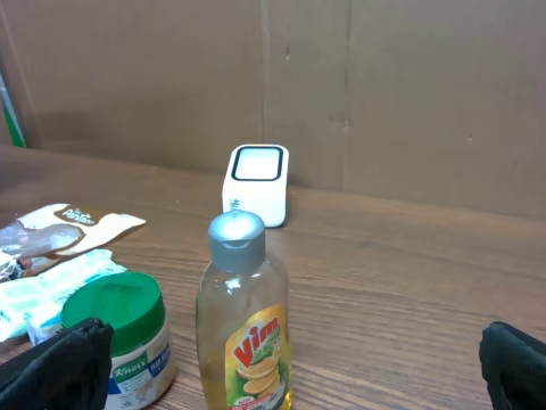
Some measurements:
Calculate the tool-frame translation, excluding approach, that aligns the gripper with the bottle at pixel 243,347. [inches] The gripper should go 1.4in left and 3.7in down.
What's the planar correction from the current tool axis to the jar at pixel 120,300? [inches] It's 5.2in left and 4.0in down.
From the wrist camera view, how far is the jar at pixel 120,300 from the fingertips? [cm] 21.6cm from the fingertips.
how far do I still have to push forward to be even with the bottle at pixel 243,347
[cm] 8.7cm along the approach axis.
